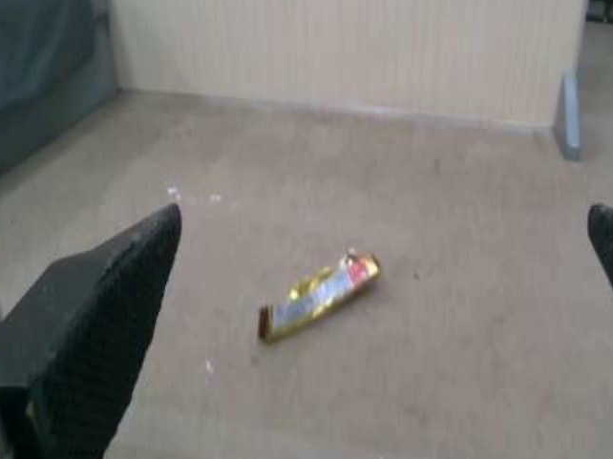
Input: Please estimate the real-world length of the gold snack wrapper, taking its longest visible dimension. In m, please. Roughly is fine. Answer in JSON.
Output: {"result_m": 0.20}
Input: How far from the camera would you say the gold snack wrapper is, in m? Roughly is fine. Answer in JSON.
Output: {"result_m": 0.68}
